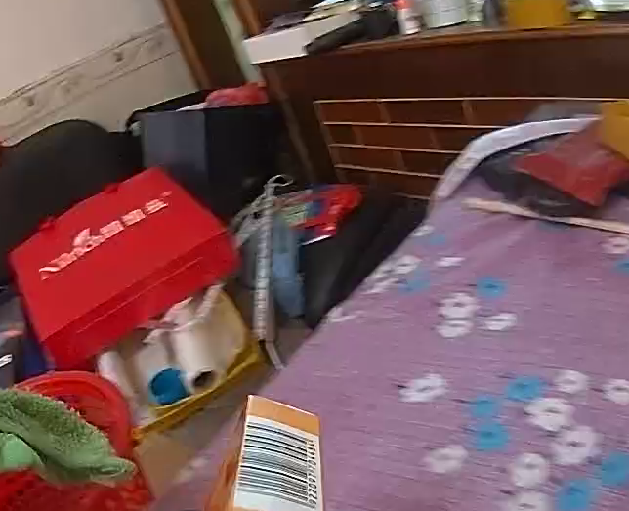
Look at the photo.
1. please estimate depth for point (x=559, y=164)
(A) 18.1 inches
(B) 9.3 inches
(A) 18.1 inches
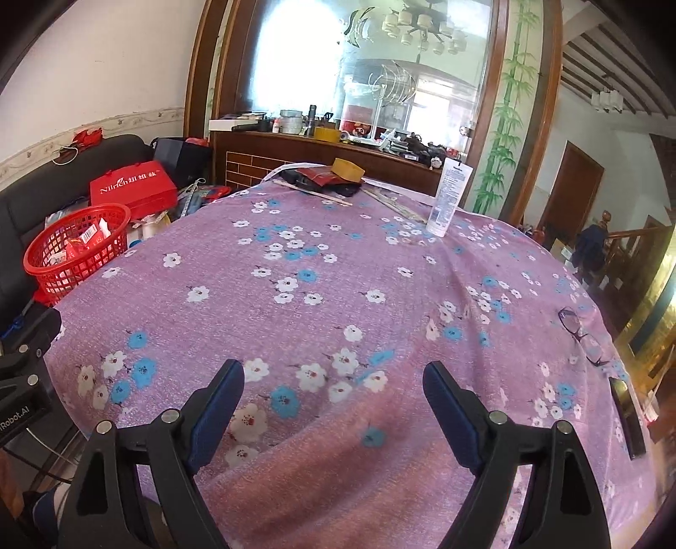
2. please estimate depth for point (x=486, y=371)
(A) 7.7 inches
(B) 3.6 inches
(A) 7.7 inches
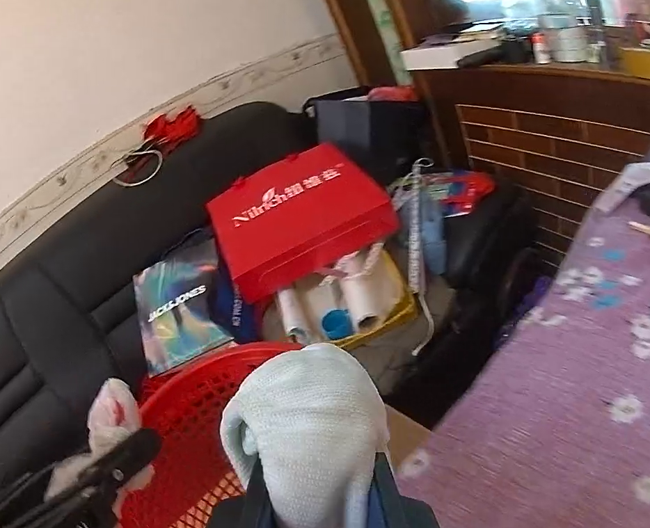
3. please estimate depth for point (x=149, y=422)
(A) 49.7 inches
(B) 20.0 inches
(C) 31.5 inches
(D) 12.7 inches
(D) 12.7 inches
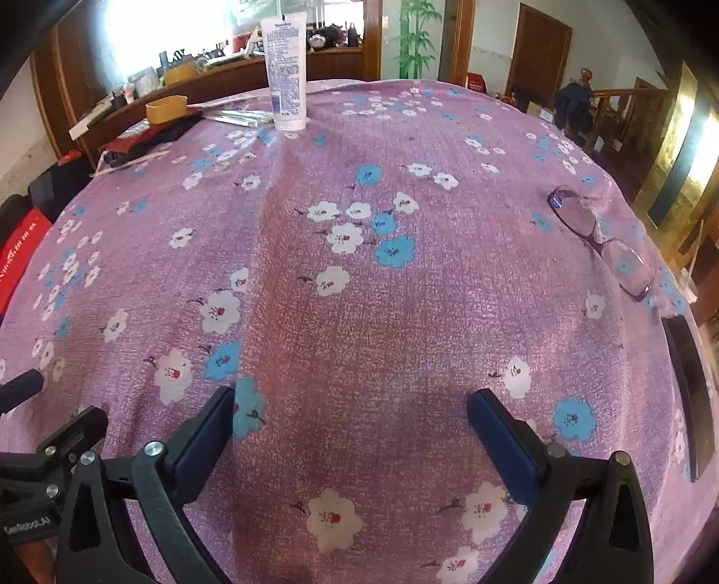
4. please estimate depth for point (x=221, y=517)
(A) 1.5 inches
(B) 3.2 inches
(B) 3.2 inches
